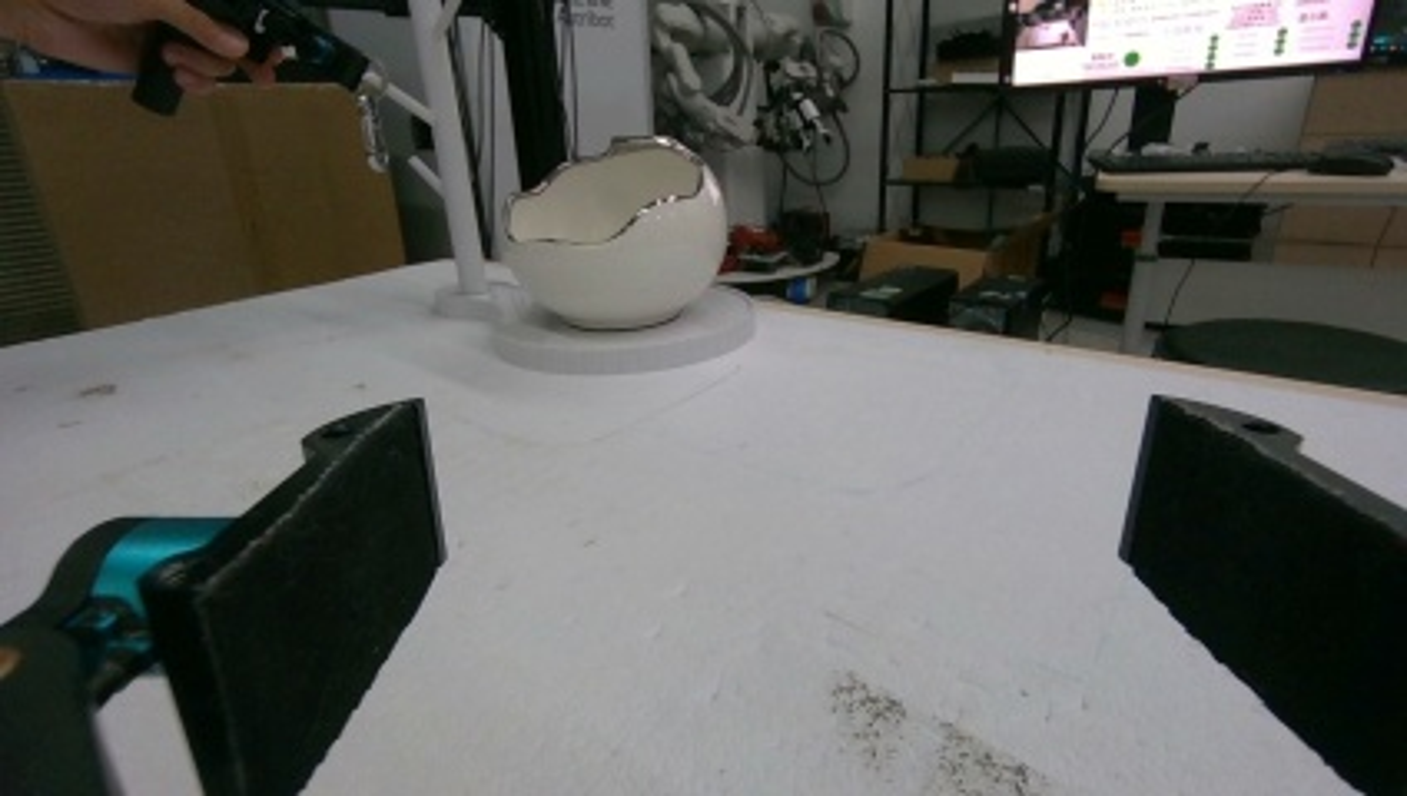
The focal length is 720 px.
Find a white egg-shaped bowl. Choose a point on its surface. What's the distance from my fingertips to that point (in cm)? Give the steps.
Where the fingertips would meet: at (759, 439), depth ≈ 11.2 cm
White egg-shaped bowl: at (638, 276), depth ≈ 39.2 cm
Ahead = object depth - fingertip depth = 39.2 - 11.2 = 28.0 cm
Right of the fingertips ≈ -4.3 cm
Down from the fingertips ≈ -7.2 cm
Straight-line distance = √(ahead² + right² + down²) = √(28.0² + (-4.3)² + (-7.2)²) = 29.2 cm
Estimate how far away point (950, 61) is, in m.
2.90
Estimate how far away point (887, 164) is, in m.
3.11
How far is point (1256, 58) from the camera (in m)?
1.34
